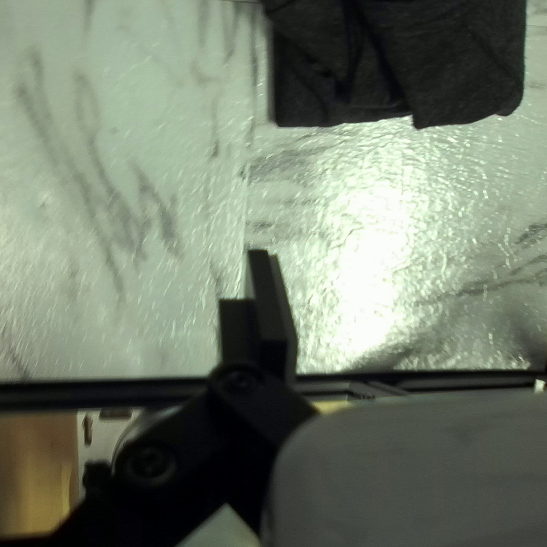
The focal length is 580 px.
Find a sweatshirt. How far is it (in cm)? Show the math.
Position in the image: (448, 59)
Opposite edges: (272, 54), (523, 54)
Apparent span = 523 − 272 = 251 px
Actual span ≈ 17.9 cm
Distance = focal length × actual span ÷ apparent span = 580 × 17.9 ÷ 251 = 41.4 cm
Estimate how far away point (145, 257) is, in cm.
47.6
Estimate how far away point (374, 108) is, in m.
0.44
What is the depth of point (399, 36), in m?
0.38
